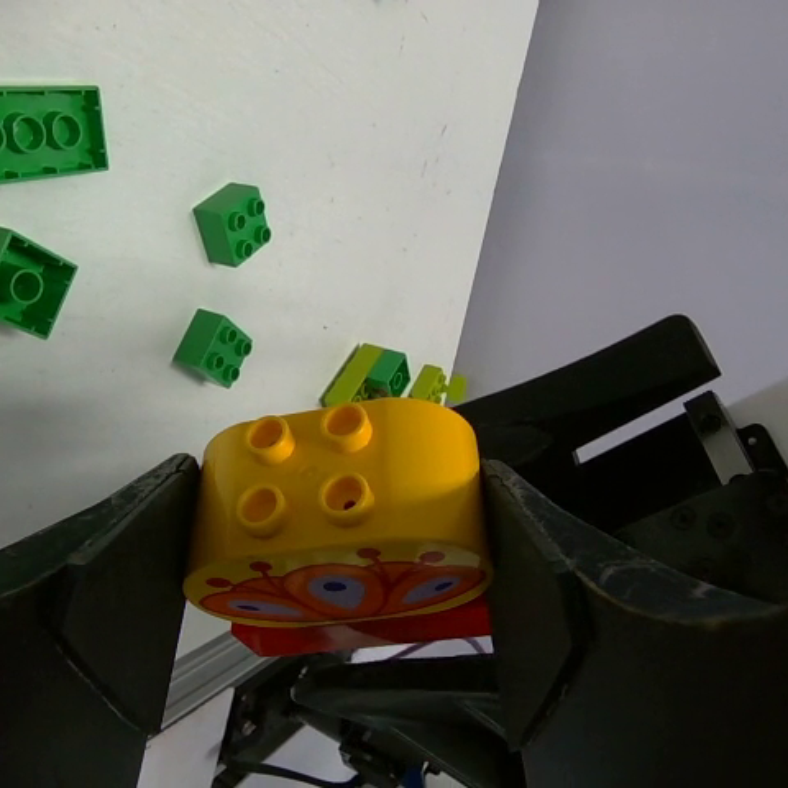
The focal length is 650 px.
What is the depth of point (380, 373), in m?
0.496
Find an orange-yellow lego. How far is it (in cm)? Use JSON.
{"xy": [339, 516], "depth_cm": 11.3}
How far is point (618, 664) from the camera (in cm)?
6.6
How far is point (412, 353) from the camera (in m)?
0.629
